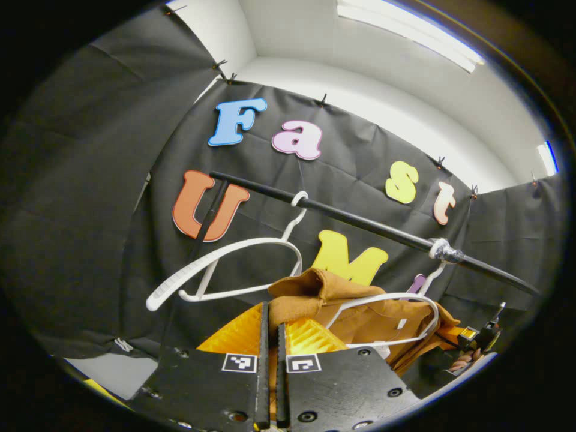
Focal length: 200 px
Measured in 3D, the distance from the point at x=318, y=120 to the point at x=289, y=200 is seven hundred seventeen millimetres.
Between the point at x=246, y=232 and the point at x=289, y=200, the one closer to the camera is the point at x=289, y=200.
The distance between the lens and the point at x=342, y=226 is six hundred eighty-four millimetres.
